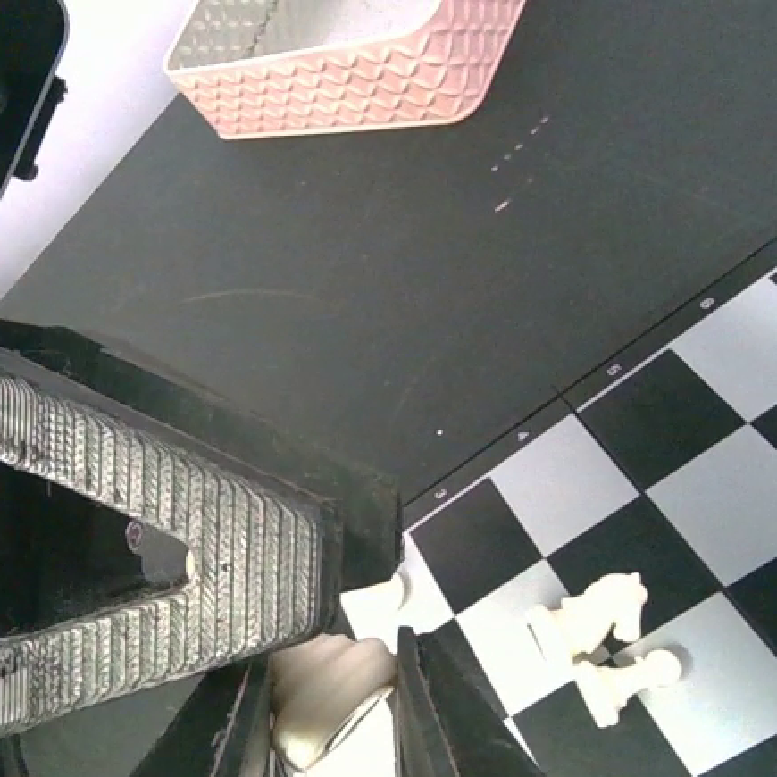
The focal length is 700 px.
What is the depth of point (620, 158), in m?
0.255
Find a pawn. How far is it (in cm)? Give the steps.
Pixel: (608, 688)
Edge pixels: (584, 701), (672, 653)
Apparent size = √((672 − 584)² + (701 − 653)²) = 100 px
Physical size ≈ 2.5 cm
Depth = focal length × physical size / apparent size = 700 × 2.5 / 100 = 17.5 cm
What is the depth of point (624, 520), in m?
0.192
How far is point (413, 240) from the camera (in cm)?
29.6
